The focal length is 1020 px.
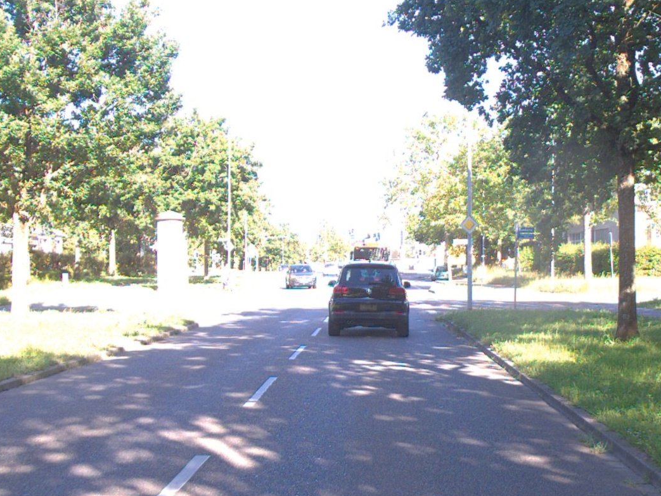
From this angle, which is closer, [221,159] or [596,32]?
[596,32]

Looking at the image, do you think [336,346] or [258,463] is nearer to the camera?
[258,463]

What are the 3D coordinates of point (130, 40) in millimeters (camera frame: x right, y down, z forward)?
(-5259, -5217, 27641)

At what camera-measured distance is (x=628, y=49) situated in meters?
18.2

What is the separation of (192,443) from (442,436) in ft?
7.48

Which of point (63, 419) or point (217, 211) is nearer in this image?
point (63, 419)

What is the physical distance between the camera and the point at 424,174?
201ft

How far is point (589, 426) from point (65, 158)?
69.9 ft

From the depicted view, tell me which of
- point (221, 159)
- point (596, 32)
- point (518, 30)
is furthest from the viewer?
point (221, 159)

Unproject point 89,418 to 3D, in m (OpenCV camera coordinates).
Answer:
(-2.55, 1.72, 11.00)

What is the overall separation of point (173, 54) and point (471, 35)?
11592 mm

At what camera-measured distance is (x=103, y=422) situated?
1075 centimetres

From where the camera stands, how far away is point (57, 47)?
27.1m

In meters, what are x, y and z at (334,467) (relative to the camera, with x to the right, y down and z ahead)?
(0.04, 1.64, 8.04)

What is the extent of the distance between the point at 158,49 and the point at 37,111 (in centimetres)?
358

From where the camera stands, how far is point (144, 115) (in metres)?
30.6

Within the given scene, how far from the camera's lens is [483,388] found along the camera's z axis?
43.7ft

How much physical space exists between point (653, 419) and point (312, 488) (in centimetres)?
372

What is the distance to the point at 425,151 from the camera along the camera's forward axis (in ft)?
216

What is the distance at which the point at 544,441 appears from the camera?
911cm

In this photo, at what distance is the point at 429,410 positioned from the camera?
36.6ft

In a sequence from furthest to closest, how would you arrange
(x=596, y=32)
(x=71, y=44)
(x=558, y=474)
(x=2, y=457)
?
(x=71, y=44) > (x=596, y=32) > (x=2, y=457) > (x=558, y=474)

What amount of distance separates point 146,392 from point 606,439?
6.26 m
